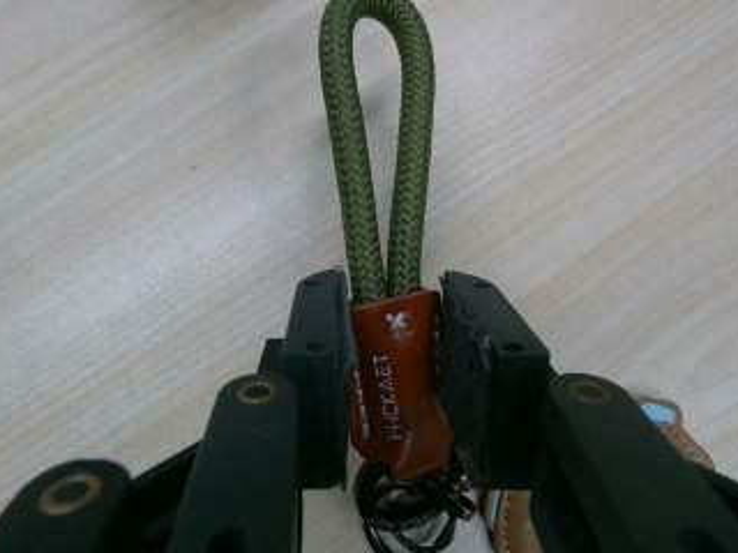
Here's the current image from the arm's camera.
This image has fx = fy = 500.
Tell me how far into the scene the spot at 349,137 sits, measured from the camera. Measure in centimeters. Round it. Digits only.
9

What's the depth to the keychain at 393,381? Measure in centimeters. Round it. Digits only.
9

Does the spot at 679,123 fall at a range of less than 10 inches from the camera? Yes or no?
Yes

